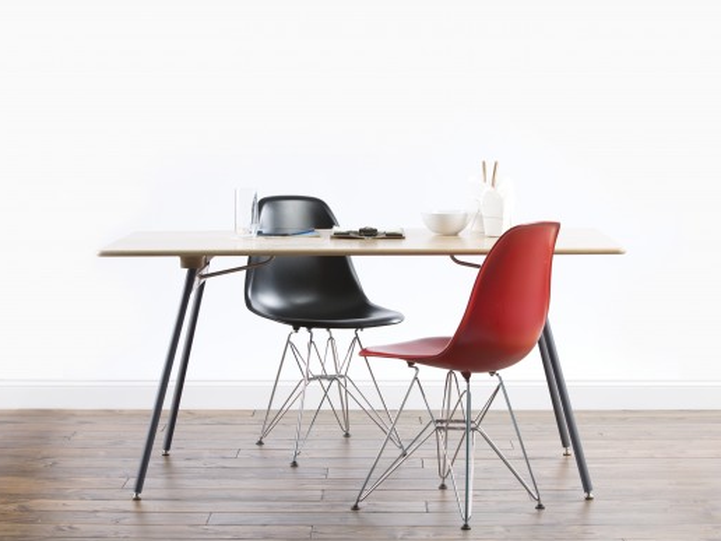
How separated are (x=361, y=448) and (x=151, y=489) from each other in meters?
0.85

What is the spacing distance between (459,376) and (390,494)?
1407 millimetres

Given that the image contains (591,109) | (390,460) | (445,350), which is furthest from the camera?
(591,109)

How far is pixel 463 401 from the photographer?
4.85 m

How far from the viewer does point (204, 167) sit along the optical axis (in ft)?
16.1

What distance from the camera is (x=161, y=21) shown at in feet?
15.9

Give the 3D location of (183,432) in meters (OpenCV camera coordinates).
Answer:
(-0.68, 0.63, 4.52)

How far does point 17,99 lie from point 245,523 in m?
2.33

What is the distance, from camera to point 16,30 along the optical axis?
4.87 meters

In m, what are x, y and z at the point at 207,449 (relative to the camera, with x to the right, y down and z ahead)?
(-0.56, 0.65, 4.27)

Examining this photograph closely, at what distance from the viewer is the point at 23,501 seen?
12.0ft

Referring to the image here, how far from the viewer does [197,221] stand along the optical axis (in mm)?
4917

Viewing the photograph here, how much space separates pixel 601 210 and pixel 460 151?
25.3 inches

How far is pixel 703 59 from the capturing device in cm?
485

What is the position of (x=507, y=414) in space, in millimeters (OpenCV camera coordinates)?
(607, 592, 4810)

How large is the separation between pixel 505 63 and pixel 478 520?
2130mm

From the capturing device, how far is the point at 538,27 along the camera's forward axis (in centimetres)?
484

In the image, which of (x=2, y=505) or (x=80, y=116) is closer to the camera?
(x=2, y=505)

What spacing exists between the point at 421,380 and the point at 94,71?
1883mm

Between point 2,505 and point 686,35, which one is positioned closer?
point 2,505

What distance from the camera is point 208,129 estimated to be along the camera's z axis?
16.1 ft

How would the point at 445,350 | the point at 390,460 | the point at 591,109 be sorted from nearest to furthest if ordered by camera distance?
the point at 445,350 < the point at 390,460 < the point at 591,109
